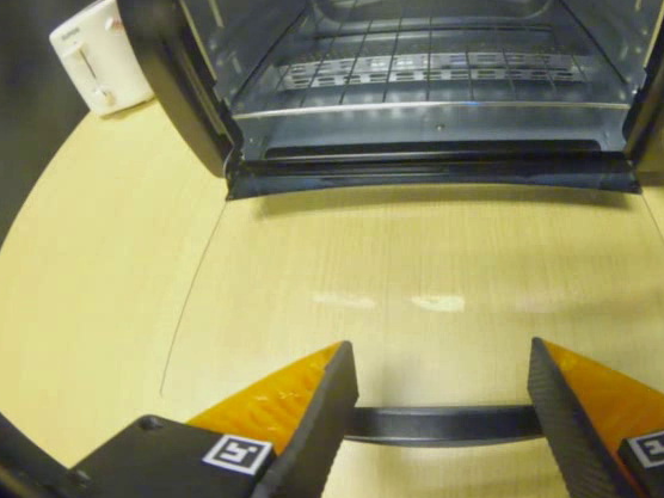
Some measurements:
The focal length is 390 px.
At what distance from the camera does the spot at (x=111, y=197) appear (millimeters)? Answer: Approximately 375 mm.
What's the z-distance of the spot at (x=517, y=145) from the camera (millimeters)? Answer: 209 mm.
In terms of distance to the camera, which is greater: the spot at (x=323, y=71) or the spot at (x=586, y=423)? Answer: The spot at (x=323, y=71).
Is the spot at (x=607, y=352) out past 100 mm from the camera? (Y/N) Answer: Y
In this picture, how far from the camera is the spot at (x=190, y=114) (millimeters)? Answer: Looks like 211 mm.
Estimate the distance that separates the spot at (x=190, y=114) and the spot at (x=340, y=372). (Unit: millimeters) Answer: Roughly 179 mm in a straight line.
What is the direct line distance between the spot at (x=323, y=71) and the spot at (x=607, y=352) (millimeters)? Answer: It comes to 302 mm.
Can you tell if the spot at (x=340, y=372) is more than 58 mm away from the camera? (Y/N) Answer: Y
